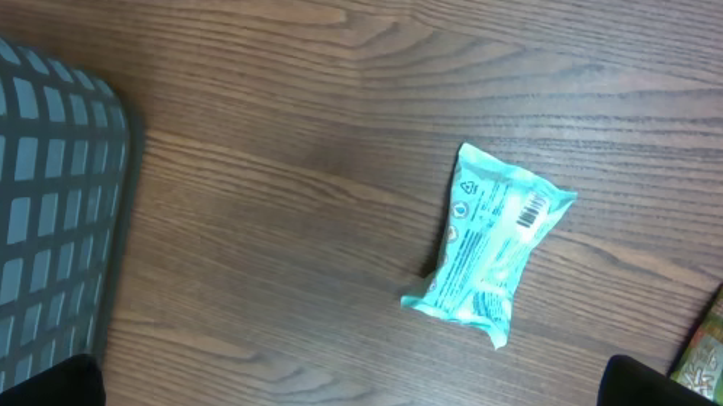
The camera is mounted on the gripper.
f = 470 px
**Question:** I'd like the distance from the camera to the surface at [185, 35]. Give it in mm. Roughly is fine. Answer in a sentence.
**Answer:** The surface at [185, 35] is at a depth of 379 millimeters.

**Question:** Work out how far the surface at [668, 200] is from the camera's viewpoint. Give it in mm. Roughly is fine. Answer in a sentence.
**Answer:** Looking through the camera, the surface at [668, 200] is about 339 millimeters away.

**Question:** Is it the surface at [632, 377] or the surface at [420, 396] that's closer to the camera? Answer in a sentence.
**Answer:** Between the surface at [632, 377] and the surface at [420, 396], the lens is nearest to the surface at [632, 377].

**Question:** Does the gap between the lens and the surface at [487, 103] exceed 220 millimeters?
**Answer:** Yes.

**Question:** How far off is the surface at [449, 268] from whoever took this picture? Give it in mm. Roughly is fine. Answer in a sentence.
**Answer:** The z-distance from the camera to the surface at [449, 268] is 334 millimeters.

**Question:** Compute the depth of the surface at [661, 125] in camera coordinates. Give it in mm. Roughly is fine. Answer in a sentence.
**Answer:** In camera coordinates, the surface at [661, 125] has a depth of 335 millimeters.

